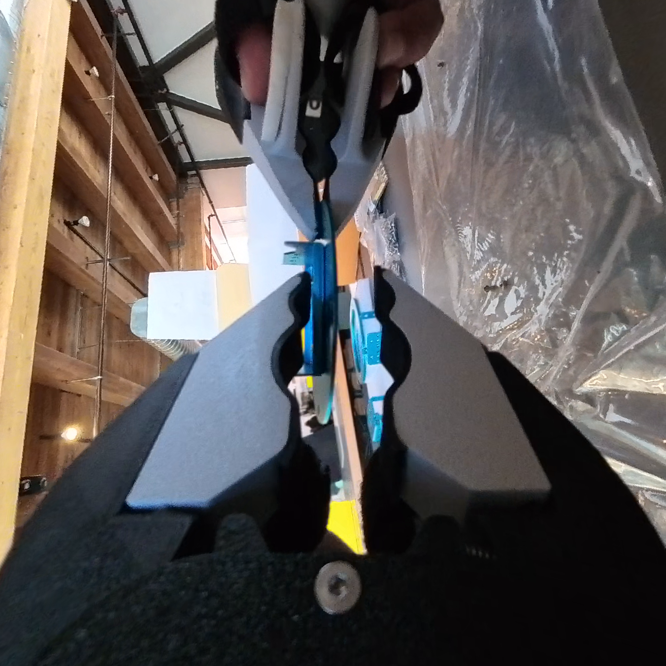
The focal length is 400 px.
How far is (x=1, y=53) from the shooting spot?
2.861 metres

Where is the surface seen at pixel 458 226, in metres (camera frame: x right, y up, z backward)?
(0.073, 0.062, -0.223)

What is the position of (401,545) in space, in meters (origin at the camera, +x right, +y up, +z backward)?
(0.042, -0.126, -0.245)

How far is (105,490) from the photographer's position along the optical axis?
6.8 centimetres

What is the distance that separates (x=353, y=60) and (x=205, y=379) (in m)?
0.134

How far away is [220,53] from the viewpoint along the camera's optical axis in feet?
0.494

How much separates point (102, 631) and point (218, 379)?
0.046 m

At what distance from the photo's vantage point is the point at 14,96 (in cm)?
327.1

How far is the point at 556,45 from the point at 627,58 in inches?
1.31

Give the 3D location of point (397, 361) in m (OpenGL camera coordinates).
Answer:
(0.017, -0.007, -0.101)

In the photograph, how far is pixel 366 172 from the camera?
15.5 centimetres

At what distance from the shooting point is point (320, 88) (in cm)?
15.7

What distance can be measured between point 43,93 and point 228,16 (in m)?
4.448

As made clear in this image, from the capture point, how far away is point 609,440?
0.132 m

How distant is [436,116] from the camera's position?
230 mm

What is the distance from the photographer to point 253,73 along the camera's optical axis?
14.5 centimetres
